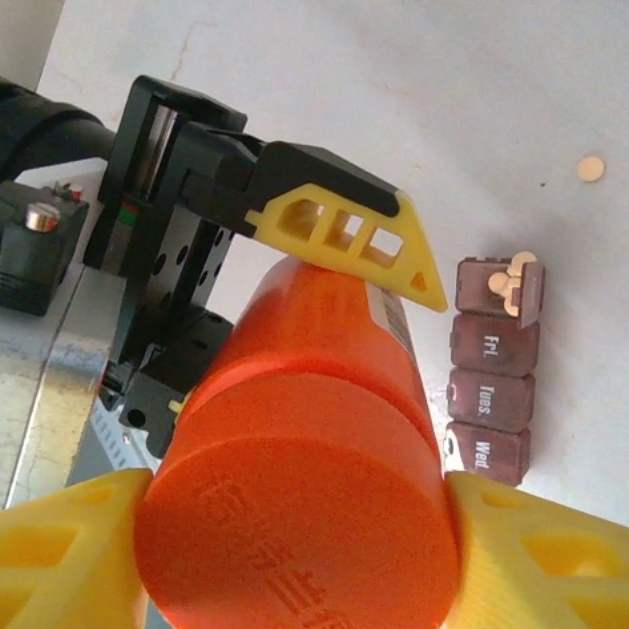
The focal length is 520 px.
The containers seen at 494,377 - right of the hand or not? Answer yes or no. Yes.
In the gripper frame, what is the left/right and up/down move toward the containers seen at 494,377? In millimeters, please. Right 96 mm, down 72 mm.
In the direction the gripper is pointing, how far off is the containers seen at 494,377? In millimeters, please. Roughly 145 mm.
